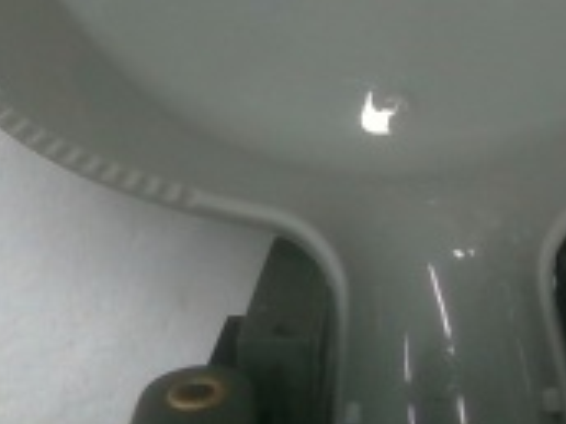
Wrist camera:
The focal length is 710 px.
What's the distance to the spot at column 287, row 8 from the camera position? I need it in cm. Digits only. 13.1
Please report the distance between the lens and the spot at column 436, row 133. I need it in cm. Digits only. 11.8
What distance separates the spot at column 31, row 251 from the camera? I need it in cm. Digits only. 13.0
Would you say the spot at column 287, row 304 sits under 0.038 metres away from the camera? No.
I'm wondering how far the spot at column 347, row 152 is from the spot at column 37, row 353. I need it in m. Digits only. 0.062
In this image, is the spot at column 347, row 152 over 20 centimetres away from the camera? No.
